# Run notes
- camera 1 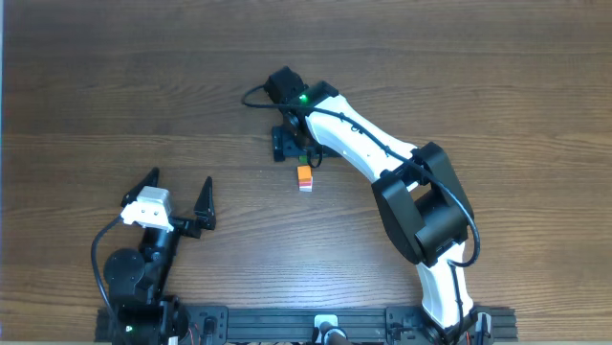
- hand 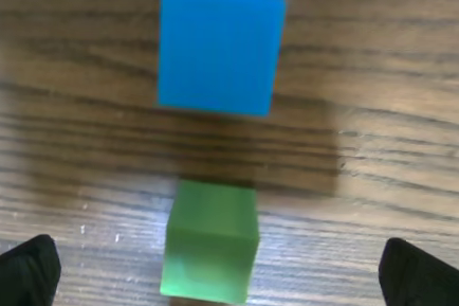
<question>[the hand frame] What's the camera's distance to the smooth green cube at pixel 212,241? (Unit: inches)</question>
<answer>3.8</answer>
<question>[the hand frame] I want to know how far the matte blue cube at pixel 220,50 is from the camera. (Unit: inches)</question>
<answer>3.0</answer>
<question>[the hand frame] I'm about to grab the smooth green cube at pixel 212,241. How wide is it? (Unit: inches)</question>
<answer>1.0</answer>
